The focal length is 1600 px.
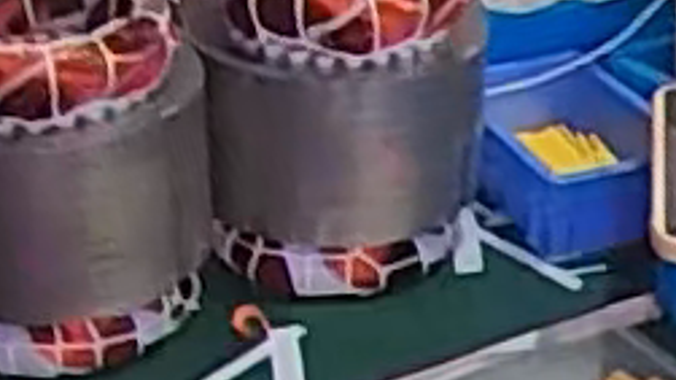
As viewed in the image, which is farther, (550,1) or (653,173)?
(550,1)

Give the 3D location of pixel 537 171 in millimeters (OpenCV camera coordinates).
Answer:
(109, -10, 877)

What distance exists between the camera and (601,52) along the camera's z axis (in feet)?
3.143

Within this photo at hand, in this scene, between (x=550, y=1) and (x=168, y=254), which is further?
(x=550, y=1)

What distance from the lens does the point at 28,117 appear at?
2.365 ft

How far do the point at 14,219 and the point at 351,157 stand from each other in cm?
17.0

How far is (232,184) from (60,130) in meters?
0.129

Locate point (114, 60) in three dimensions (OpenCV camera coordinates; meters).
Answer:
(-0.100, -0.058, 0.722)

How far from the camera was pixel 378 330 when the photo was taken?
0.832m

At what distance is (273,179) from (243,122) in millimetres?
35

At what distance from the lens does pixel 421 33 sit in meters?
0.788

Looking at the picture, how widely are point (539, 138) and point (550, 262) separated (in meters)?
0.128

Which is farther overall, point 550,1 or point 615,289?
point 550,1

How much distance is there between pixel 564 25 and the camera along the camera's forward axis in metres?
0.955

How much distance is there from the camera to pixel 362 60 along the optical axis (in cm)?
79.0

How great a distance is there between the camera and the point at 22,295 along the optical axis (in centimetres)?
79.7

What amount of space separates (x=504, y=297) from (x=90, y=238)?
0.744 feet

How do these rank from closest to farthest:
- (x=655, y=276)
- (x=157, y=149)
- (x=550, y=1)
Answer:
1. (x=157, y=149)
2. (x=655, y=276)
3. (x=550, y=1)

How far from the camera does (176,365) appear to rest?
77.7 cm

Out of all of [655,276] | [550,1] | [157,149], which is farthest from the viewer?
[550,1]

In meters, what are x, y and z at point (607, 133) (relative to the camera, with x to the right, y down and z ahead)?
(0.166, -0.035, 0.986)

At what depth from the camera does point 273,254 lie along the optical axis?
0.840 meters

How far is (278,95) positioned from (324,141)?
0.034m
